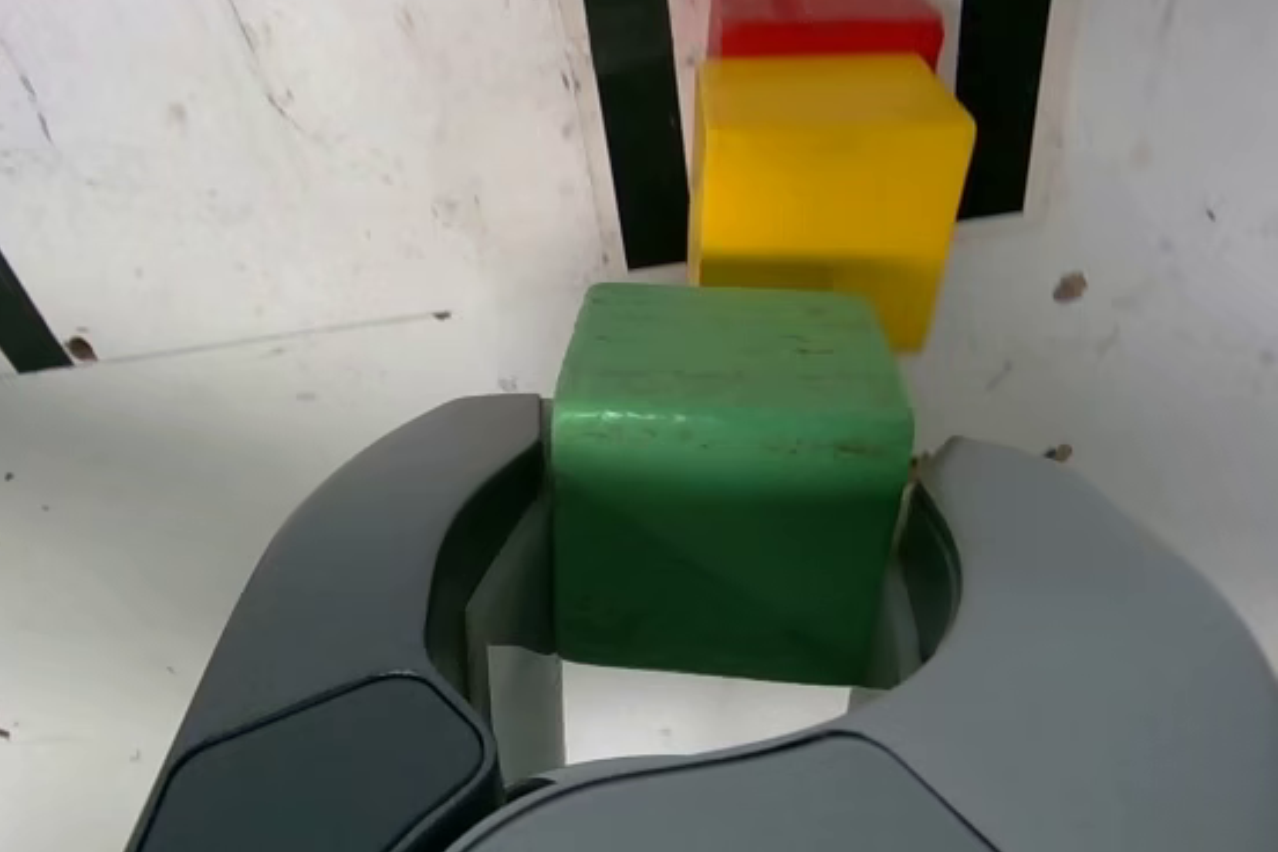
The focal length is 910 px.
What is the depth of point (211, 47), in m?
0.209
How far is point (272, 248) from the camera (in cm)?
24.2
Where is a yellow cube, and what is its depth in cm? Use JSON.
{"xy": [832, 158], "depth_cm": 13.5}
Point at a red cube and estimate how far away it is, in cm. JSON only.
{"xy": [827, 15], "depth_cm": 16.2}
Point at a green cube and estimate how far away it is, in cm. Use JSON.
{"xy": [730, 461], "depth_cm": 9.8}
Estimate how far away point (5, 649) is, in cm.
37.4
